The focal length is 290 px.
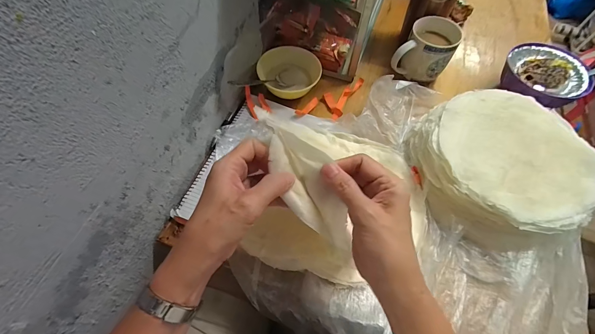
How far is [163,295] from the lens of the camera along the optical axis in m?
0.260

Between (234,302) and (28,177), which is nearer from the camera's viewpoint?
(28,177)

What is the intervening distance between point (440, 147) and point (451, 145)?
0.054 feet

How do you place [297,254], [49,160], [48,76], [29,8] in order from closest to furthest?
[29,8], [48,76], [49,160], [297,254]

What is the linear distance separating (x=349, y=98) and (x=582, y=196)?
366 mm

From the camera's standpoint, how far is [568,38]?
1739 millimetres

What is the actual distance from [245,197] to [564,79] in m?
0.592

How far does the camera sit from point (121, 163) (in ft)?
0.997

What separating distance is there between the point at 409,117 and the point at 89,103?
464 millimetres

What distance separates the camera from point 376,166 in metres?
0.292

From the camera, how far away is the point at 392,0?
724 millimetres

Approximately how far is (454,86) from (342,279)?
1.454 feet

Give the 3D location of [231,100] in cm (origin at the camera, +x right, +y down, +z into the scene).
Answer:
(-11.4, -11.6, 50.3)

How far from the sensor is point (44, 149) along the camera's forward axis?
220 mm

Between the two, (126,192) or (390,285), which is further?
(126,192)

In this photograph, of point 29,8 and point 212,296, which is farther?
point 212,296

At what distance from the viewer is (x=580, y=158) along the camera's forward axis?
0.405 meters

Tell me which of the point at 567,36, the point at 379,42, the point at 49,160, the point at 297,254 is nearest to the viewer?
the point at 49,160

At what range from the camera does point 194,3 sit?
332 mm

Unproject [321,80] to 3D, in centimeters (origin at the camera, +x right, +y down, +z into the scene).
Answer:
(4.7, -17.2, 57.7)

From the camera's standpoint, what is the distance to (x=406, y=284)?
0.249 meters

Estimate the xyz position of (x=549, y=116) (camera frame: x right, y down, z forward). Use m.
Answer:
(0.392, -0.078, 0.451)

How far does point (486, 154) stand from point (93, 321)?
551mm
